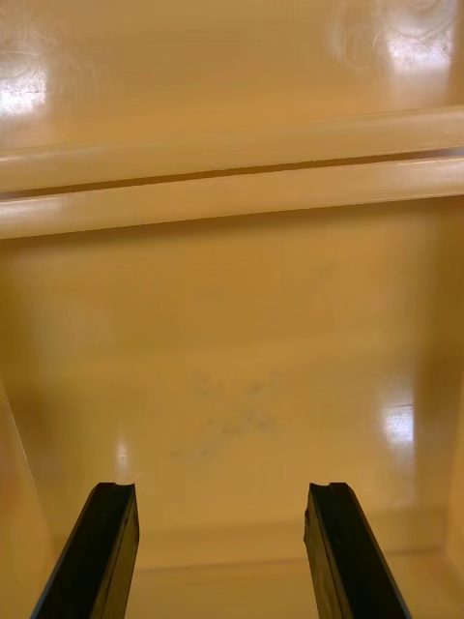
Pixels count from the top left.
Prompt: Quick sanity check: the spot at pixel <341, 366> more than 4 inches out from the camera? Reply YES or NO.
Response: YES

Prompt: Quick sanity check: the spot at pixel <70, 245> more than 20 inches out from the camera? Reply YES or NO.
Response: NO

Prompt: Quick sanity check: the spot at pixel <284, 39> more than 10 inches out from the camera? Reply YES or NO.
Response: NO

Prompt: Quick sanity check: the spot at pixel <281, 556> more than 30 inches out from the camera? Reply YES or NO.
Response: NO

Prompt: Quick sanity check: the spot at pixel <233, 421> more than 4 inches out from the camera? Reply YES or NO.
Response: YES

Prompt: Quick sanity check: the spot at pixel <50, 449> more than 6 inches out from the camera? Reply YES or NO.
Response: YES

